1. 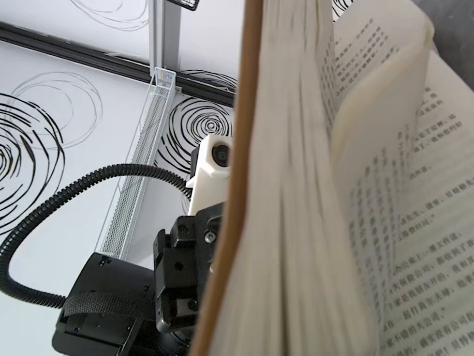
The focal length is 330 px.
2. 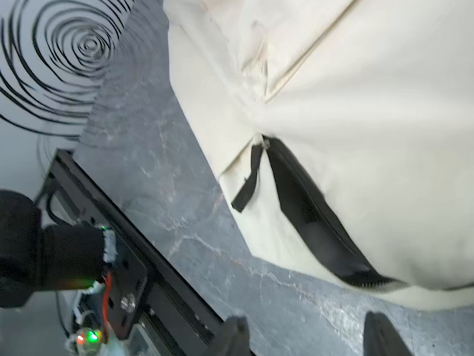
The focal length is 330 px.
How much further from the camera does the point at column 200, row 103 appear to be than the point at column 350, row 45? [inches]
about 5 inches

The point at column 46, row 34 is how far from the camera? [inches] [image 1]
about 36 inches

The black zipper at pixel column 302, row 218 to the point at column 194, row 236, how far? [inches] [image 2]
about 6 inches

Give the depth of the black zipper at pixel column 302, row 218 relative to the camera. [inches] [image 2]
about 7 inches

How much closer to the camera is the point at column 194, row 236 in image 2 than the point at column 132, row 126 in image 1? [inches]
22 inches

